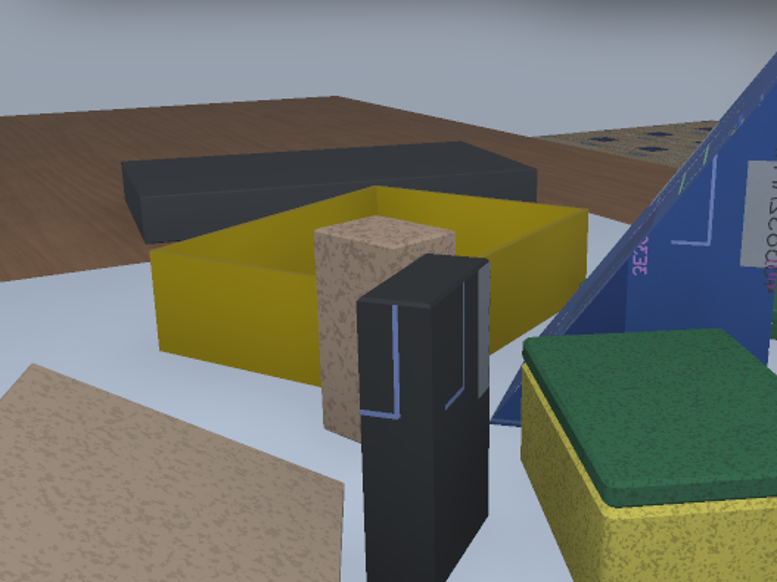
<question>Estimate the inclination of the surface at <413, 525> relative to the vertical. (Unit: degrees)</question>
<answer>0</answer>
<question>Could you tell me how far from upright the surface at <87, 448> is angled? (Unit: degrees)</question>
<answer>64</answer>
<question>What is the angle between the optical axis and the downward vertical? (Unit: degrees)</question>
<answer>74</answer>
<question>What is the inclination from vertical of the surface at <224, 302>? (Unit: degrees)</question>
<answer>0</answer>
